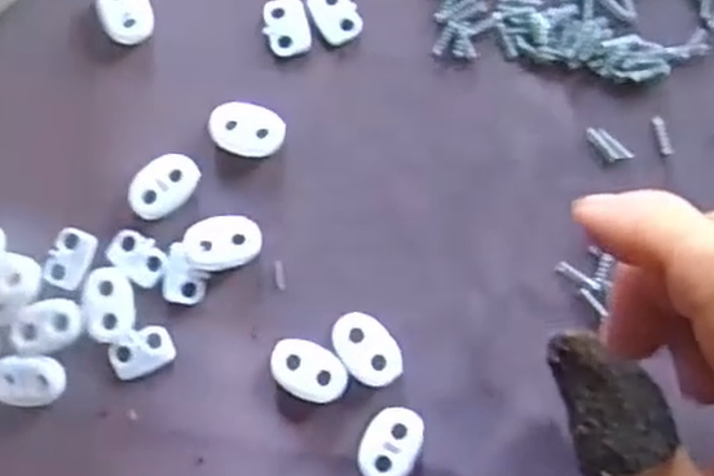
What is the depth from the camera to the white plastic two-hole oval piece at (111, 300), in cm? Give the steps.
Edge pixels: (108, 266), (108, 344)
Real size across the view ≈ 2.4 cm
Size in the image = 344 - 266 = 78 px
Focal length ≈ 910 px
Depth = focal length · real size / size in the image = 910 · 2.4 / 78 = 28.0 cm
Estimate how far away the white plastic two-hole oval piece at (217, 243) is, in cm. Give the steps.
Edge pixels: (181, 243), (262, 243)
Real size across the view ≈ 2.5 cm
Size in the image = 262 - 181 = 81 px
Depth = focal length · real size / size in the image = 910 · 2.5 / 81 = 28.1 cm
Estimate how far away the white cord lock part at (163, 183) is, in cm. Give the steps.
Edge pixels: (132, 212), (195, 162)
Real size across the view ≈ 2.5 cm
Size in the image = √((195 - 132)² + (212 - 162)²) = 80 px
Depth = focal length · real size / size in the image = 910 · 2.5 / 80 = 28.4 cm
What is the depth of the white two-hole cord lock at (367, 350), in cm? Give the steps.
Edge pixels: (342, 315), (390, 384)
Real size across the view ≈ 2.5 cm
Size in the image = √((390 - 342)² + (384 - 315)²) = 84 px
Depth = focal length · real size / size in the image = 910 · 2.5 / 84 = 27.1 cm
